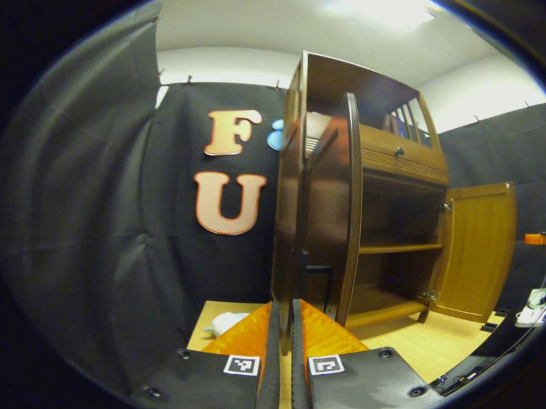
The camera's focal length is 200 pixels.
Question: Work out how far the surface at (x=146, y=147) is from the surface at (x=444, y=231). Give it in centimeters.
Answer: 135.5

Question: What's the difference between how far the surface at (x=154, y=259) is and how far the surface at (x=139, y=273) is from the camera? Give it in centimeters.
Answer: 11.4

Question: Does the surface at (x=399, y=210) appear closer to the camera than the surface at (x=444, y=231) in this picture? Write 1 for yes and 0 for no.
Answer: 0

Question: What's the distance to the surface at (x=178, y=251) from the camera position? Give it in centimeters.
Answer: 89.2

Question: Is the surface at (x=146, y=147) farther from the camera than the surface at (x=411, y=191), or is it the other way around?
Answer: surface at (x=146, y=147)

